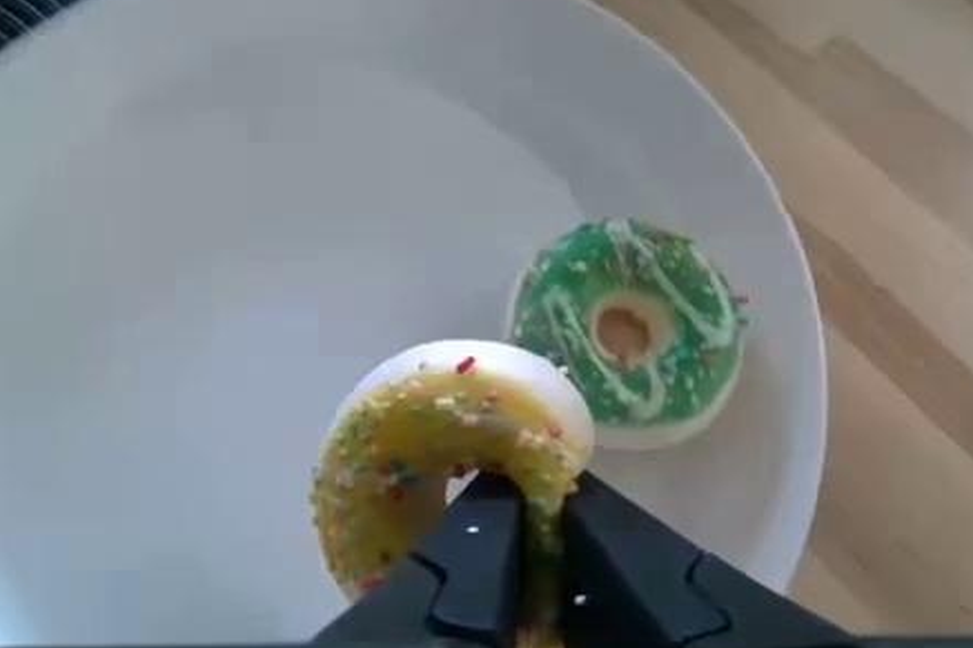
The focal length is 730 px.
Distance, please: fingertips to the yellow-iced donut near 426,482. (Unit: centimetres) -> ~1.9 cm
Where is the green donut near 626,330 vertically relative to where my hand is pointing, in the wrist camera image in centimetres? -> up by 1.1 cm
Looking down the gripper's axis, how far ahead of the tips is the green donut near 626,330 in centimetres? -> ~4.7 cm
